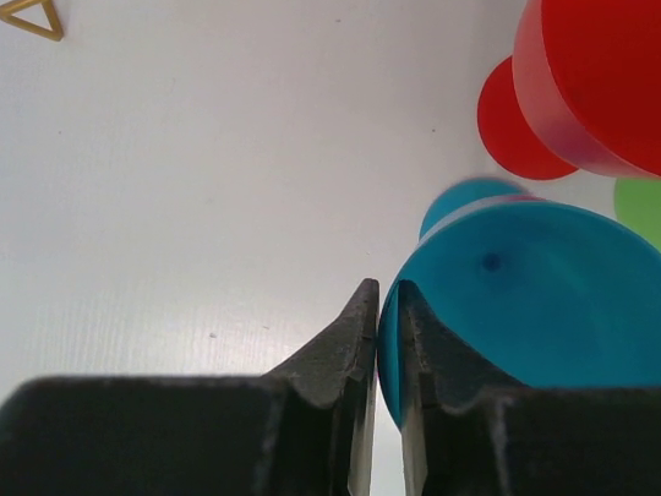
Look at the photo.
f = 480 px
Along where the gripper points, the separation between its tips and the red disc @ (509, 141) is 0.134 m.
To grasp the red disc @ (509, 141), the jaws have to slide right.
